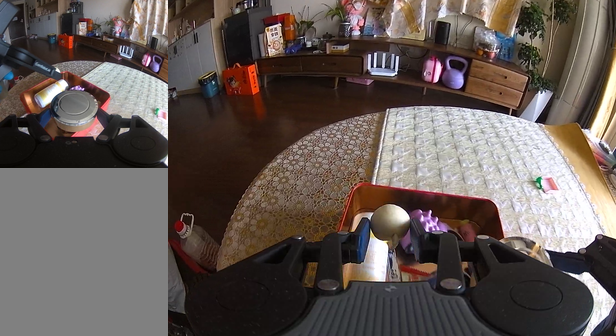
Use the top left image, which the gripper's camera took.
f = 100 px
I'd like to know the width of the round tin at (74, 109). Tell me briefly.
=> About 2.2 inches across.
